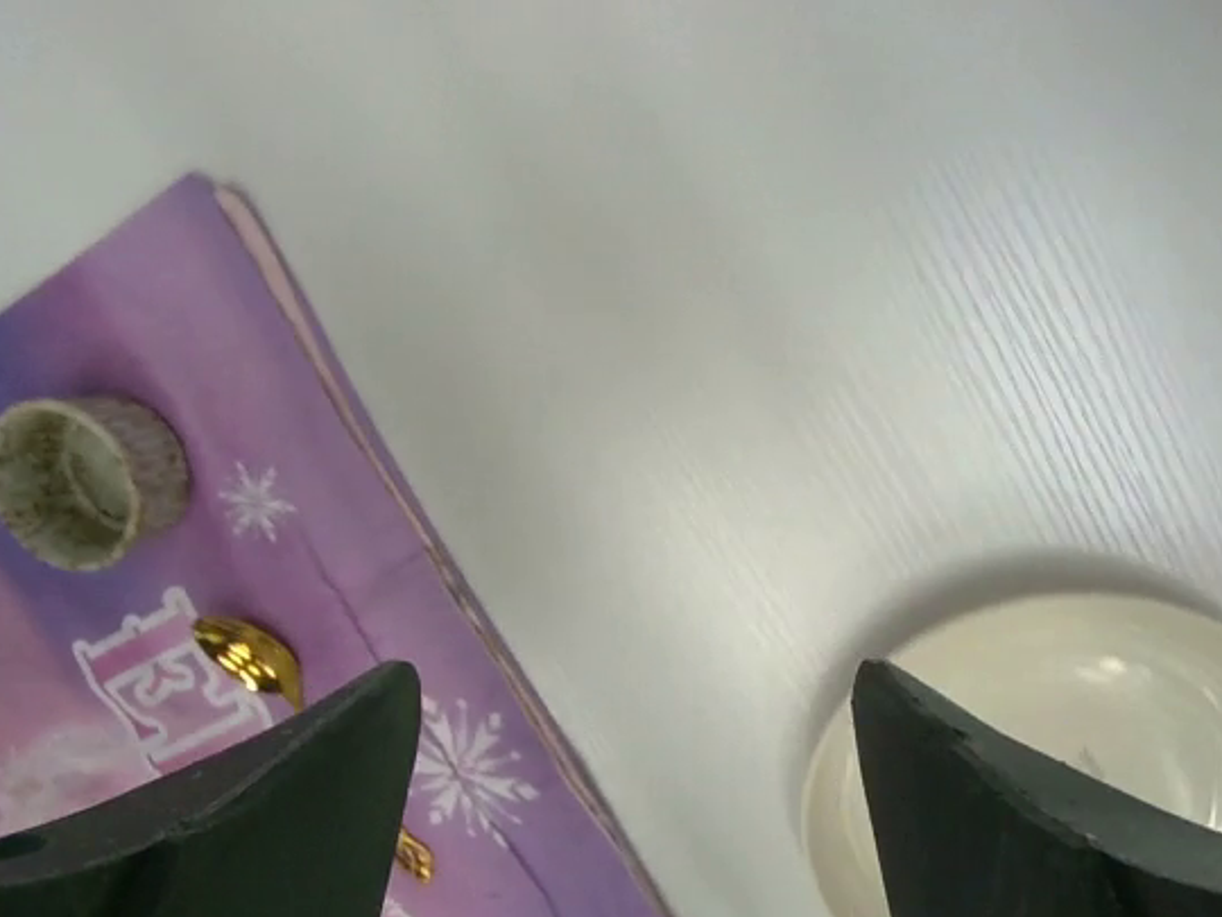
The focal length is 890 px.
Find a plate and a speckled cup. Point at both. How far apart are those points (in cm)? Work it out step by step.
Plate: pixel (1150, 696), depth ≈ 33.5 cm
Speckled cup: pixel (84, 476), depth ≈ 39.6 cm
Difference in the image plane ≈ 45.5 cm
Depth difference = 39.6 - 33.5 = 6.1 cm
Total distance = sqrt(difference in the image plane^2 + depth difference^2) = sqrt(45.5^2 + 6.1^2) = 45.9 cm
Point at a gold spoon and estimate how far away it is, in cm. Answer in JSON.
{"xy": [241, 646], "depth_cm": 39.1}
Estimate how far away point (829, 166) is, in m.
0.31
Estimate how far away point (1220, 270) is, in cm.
29.5
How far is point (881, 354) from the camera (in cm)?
32.3
